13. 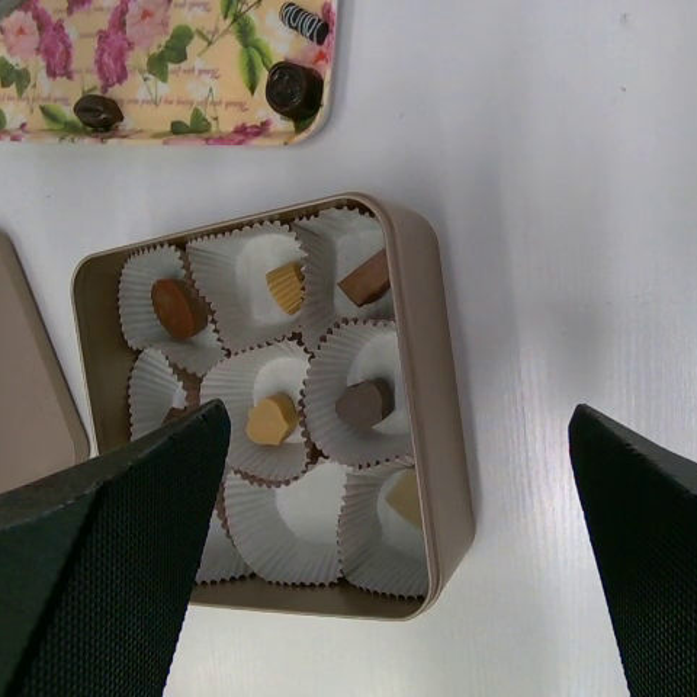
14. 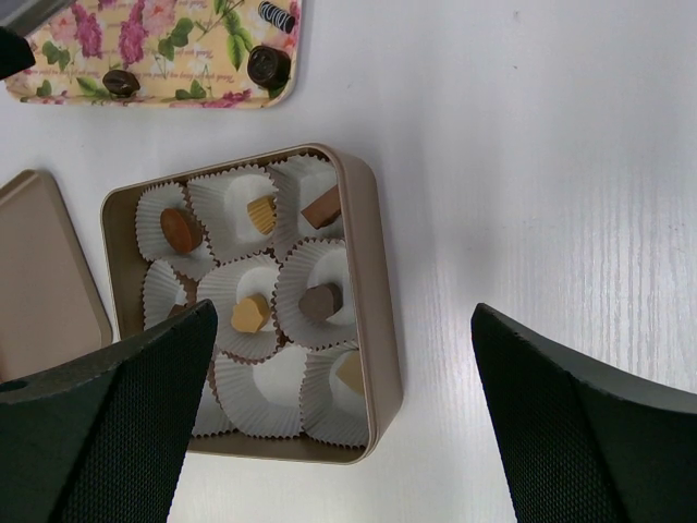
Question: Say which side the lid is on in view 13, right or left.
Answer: left

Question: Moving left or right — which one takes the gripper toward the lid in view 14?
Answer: left

